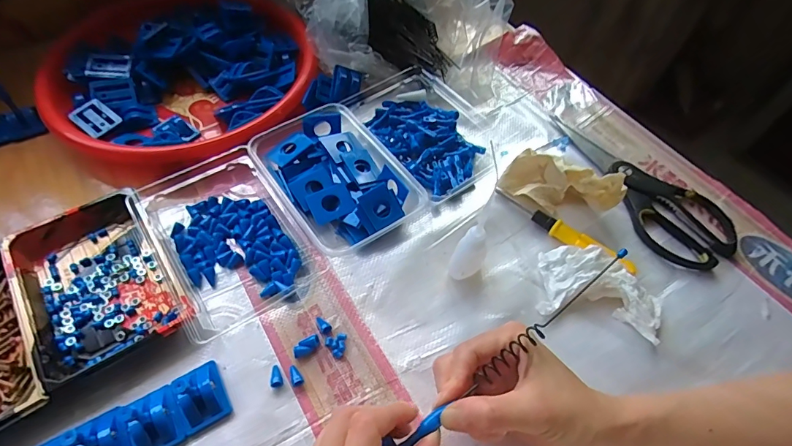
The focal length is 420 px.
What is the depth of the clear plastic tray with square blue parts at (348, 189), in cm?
42.0
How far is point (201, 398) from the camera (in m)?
0.31
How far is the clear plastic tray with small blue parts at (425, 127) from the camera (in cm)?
47.3
